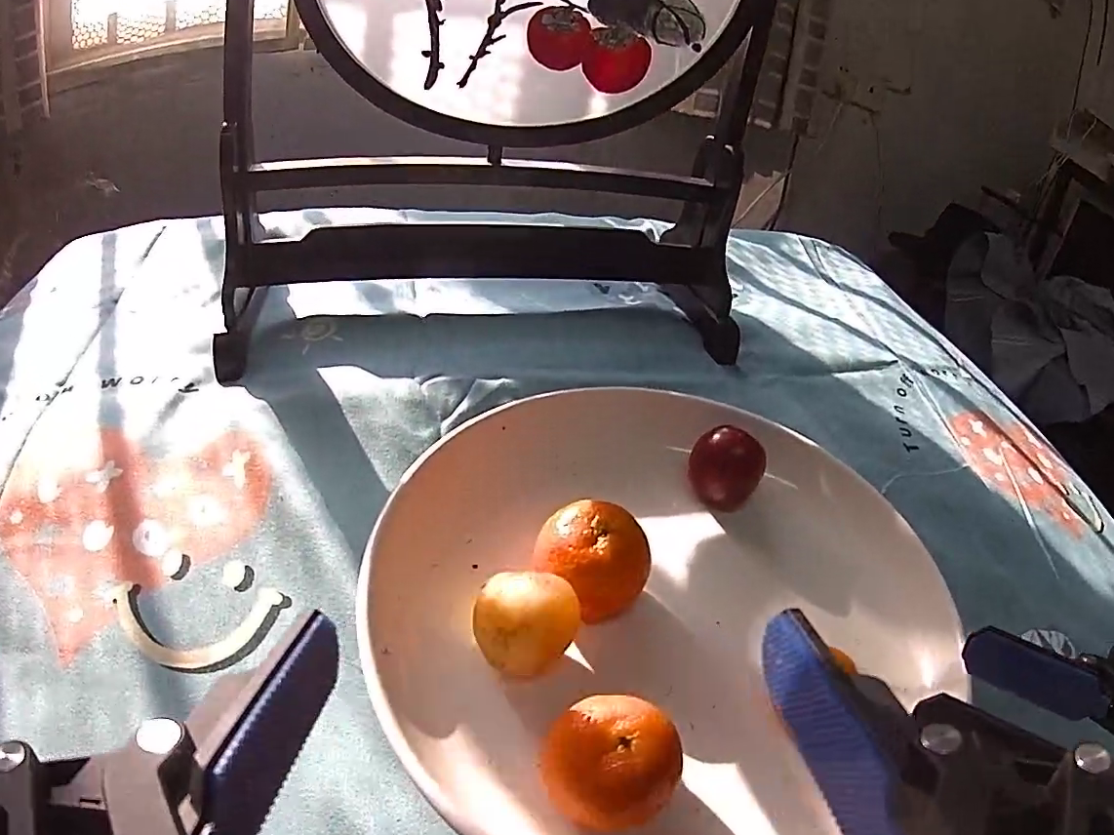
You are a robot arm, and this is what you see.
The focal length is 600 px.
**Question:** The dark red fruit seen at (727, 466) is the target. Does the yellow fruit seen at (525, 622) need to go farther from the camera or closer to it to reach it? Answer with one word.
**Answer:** farther

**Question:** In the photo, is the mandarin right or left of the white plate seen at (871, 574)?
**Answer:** left

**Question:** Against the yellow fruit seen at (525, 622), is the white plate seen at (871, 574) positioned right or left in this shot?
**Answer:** right

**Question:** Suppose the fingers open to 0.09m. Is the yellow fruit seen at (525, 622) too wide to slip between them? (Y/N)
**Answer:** N

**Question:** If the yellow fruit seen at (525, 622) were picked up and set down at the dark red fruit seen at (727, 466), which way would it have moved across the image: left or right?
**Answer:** right

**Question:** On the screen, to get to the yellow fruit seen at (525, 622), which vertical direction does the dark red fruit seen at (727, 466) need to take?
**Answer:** down

